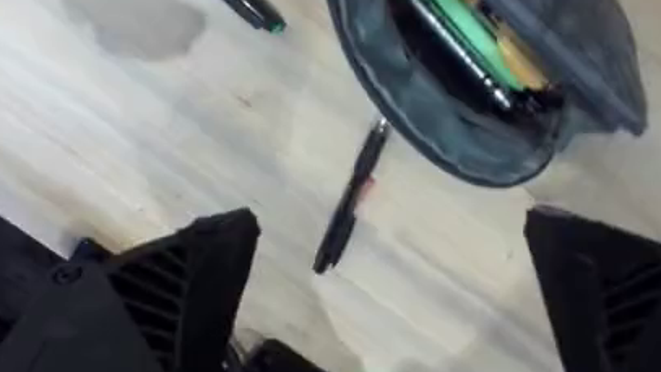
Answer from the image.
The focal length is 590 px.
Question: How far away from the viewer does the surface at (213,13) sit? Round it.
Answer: Relative to the camera, the surface at (213,13) sits at a depth of 0.37 m.

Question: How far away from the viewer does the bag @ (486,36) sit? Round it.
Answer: Relative to the camera, the bag @ (486,36) sits at a depth of 0.29 m.

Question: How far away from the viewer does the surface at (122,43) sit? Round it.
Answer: Relative to the camera, the surface at (122,43) sits at a depth of 0.40 m.

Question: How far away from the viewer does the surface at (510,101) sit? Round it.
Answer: Relative to the camera, the surface at (510,101) sits at a depth of 0.31 m.

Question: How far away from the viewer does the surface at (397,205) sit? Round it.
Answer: Relative to the camera, the surface at (397,205) sits at a depth of 0.40 m.

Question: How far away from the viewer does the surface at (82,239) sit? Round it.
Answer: Relative to the camera, the surface at (82,239) sits at a depth of 0.51 m.

